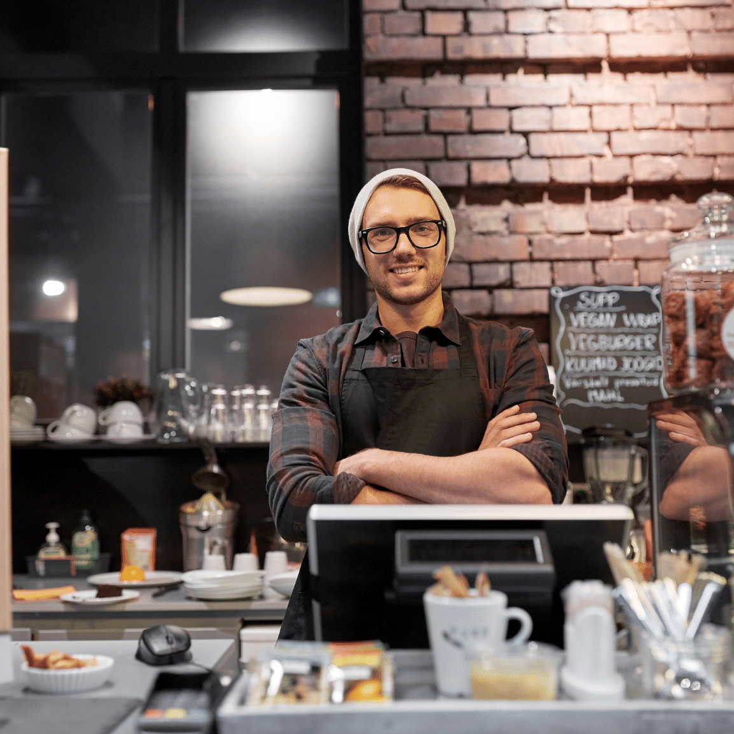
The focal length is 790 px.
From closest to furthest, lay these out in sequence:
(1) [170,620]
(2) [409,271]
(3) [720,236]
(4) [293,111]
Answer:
(3) [720,236] → (2) [409,271] → (1) [170,620] → (4) [293,111]

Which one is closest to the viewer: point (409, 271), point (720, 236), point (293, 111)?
point (720, 236)

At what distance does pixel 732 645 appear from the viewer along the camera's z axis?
86cm

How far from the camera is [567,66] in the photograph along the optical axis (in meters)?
2.98

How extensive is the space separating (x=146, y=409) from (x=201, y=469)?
1.25 ft

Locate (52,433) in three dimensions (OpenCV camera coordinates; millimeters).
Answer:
(-1168, 249, 2933)

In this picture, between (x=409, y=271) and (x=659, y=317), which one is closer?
(x=409, y=271)

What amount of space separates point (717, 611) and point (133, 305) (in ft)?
9.19

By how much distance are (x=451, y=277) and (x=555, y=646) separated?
81.0 inches

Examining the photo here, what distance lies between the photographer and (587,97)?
294 cm

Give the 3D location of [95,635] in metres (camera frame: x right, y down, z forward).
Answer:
(-0.83, 0.82, 2.42)

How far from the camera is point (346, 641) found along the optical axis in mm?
998

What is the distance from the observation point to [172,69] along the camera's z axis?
3.35 meters

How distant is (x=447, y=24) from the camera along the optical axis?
2.98 metres

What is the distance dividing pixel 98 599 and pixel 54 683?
1407 mm

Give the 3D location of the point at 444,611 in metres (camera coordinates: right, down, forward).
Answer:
(0.08, 0.26, 0.83)

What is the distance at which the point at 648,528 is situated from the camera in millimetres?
2143

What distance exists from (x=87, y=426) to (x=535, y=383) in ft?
6.38

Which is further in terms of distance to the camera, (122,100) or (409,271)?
(122,100)

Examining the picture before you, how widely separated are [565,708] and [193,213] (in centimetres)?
294

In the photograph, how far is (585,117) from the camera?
2927mm

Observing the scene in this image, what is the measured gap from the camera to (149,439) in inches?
116

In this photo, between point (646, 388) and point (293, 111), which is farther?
point (293, 111)
